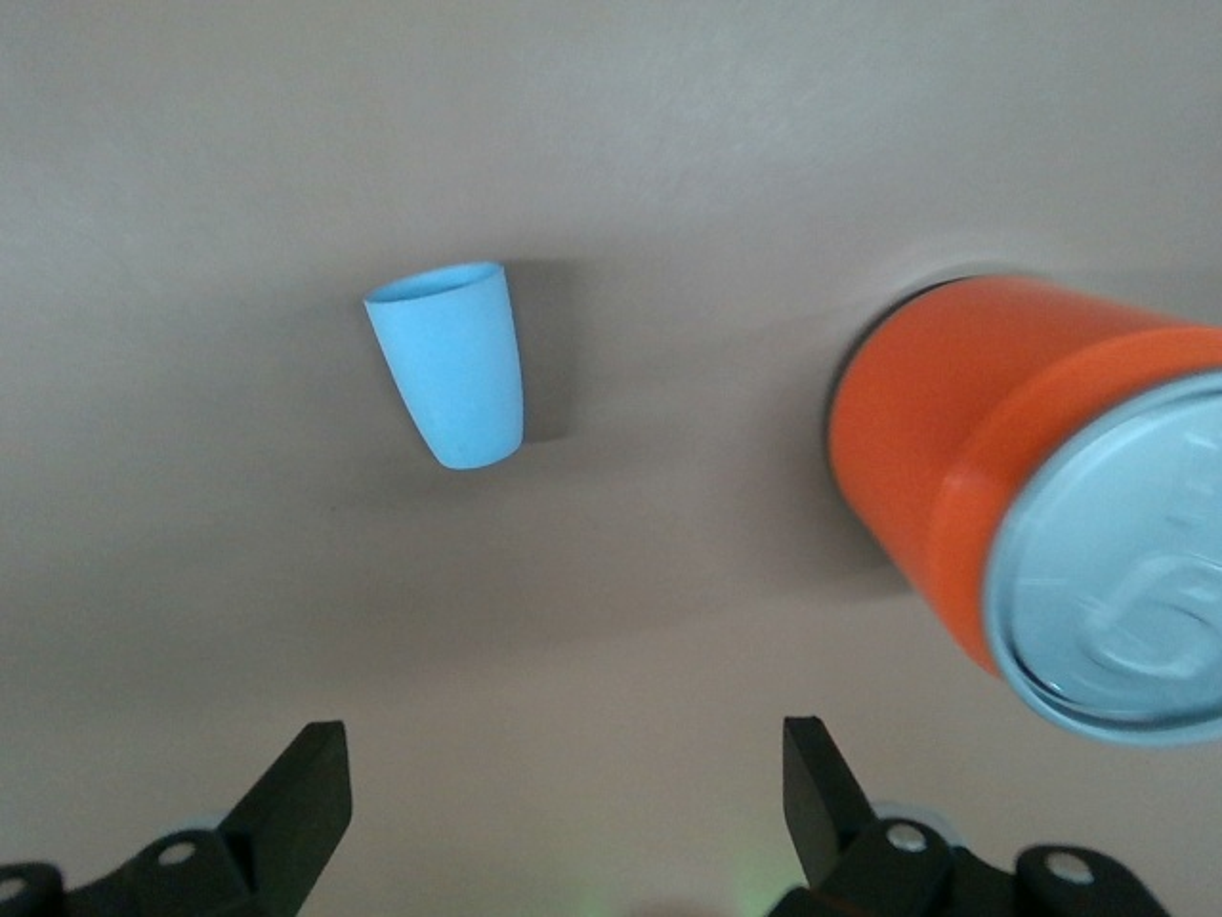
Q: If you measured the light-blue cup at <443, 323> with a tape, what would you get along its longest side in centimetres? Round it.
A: 12
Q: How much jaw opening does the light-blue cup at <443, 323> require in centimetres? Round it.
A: 7
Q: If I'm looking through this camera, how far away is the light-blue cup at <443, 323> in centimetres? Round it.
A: 39
